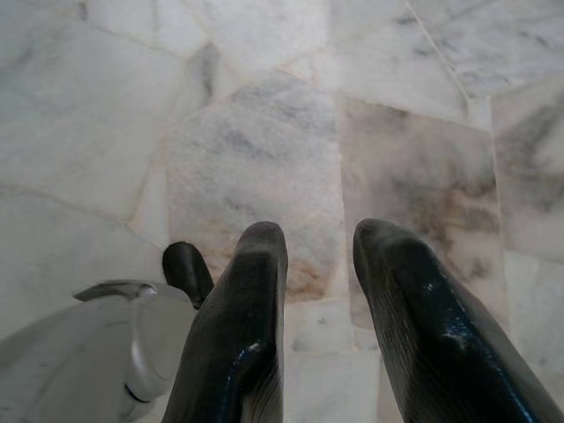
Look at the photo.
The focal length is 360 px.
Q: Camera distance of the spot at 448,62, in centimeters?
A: Its depth is about 70.5 cm.
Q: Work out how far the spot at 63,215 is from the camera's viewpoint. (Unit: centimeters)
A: 61.9 cm, roughly.
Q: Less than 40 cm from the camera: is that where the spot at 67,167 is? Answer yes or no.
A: No.
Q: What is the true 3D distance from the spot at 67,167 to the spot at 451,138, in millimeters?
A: Approximately 717 mm.
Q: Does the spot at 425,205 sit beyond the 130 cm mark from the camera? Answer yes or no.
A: No.
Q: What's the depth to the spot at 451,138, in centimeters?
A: It's 69.6 cm away.
